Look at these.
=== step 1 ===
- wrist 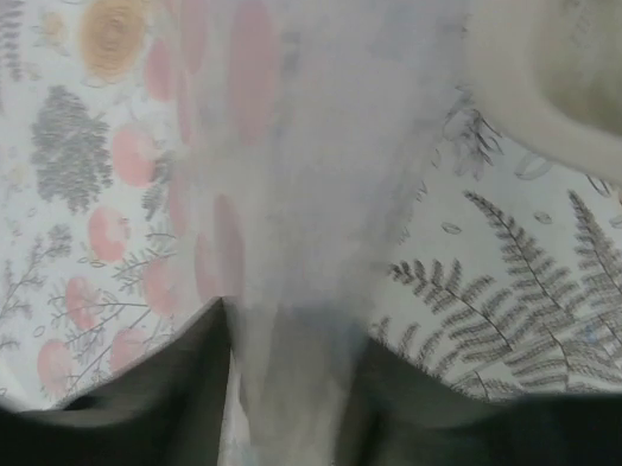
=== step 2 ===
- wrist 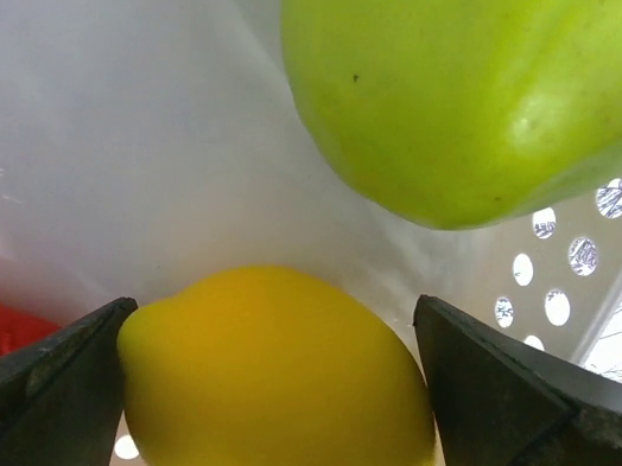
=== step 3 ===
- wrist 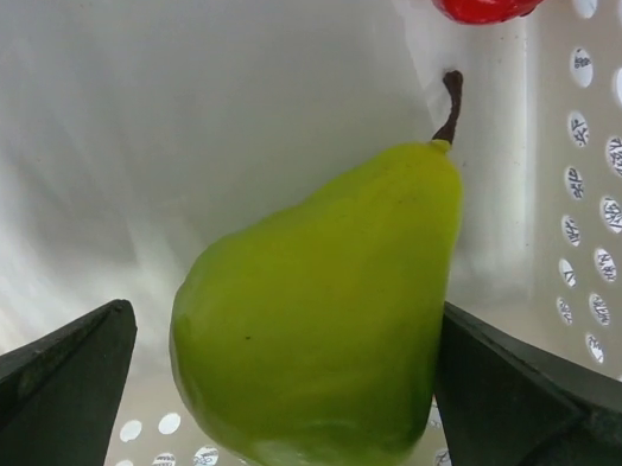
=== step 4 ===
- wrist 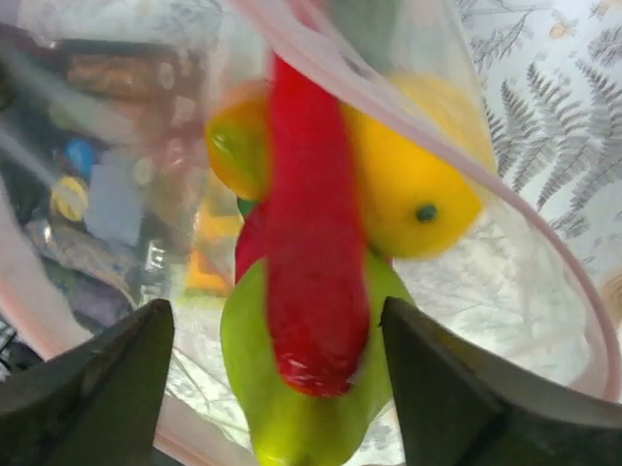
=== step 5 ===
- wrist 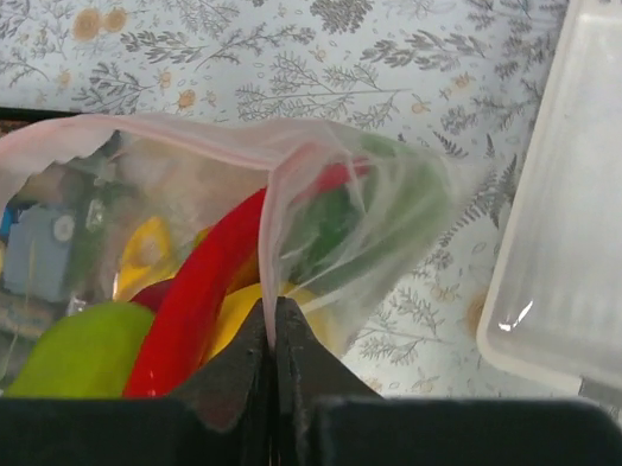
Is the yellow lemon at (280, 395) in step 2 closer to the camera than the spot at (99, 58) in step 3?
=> yes
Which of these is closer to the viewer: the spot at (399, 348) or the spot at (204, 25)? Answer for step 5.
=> spot at (399, 348)
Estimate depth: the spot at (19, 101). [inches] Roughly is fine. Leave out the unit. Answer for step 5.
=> 24
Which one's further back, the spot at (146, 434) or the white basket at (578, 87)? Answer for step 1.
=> white basket at (578, 87)
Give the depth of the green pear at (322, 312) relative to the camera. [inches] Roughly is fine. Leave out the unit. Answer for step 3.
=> 5
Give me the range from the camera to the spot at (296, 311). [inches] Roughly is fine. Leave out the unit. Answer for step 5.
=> 5
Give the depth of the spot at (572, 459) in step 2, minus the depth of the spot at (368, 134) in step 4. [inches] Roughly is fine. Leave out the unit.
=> -3
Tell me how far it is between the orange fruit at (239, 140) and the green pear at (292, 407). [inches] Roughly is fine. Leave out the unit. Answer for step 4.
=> 4
